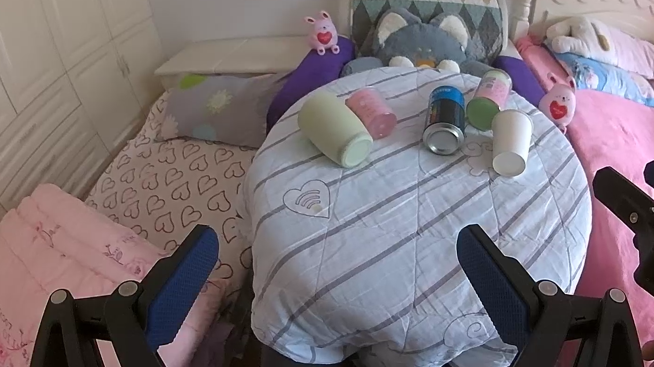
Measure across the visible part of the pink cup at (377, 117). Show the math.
True span ~ 8.6 cm
Opposite edges: (356, 91), (390, 133)
Apparent span = sqrt((390 - 356)**2 + (133 - 91)**2) = 54 px
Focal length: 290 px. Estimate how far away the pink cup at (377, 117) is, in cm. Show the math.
Distance from the camera = focal length * true span / apparent span = 290 * 8.6 / 54 = 46.2 cm
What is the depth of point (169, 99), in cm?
124.9
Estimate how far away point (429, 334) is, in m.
0.244
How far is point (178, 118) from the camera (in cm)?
117.7
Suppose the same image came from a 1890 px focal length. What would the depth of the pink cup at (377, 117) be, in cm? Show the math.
Distance from the camera = focal length * true span / apparent span = 1890 * 8.6 / 54 = 301.0 cm
